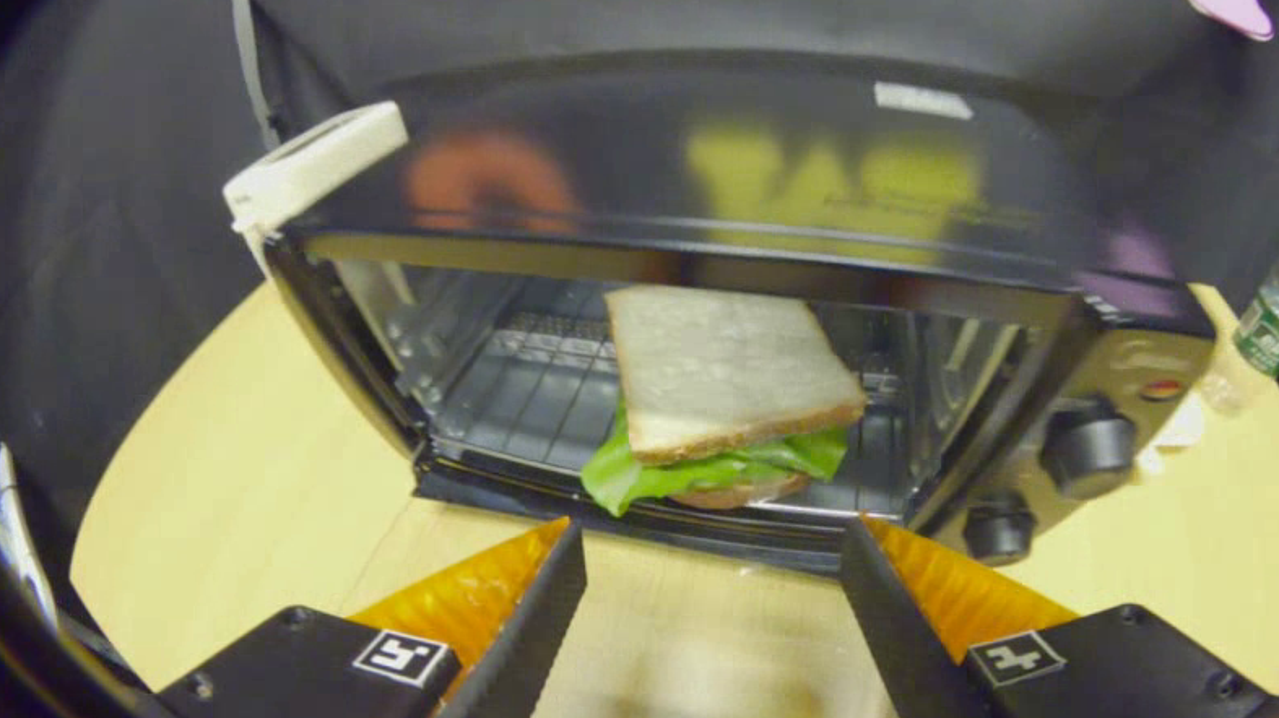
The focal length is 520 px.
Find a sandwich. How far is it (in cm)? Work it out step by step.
Pixel: (740, 387)
Edge pixels: (621, 398), (852, 423)
Apparent size = √((852 - 621)² + (423 - 398)²) = 232 px
Actual size ≈ 10.4 cm
Distance = focal length · actual size / apparent size = 520 · 10.4 / 232 = 23.3 cm
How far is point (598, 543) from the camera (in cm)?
25.3
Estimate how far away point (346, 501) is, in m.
0.266
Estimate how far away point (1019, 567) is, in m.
0.230
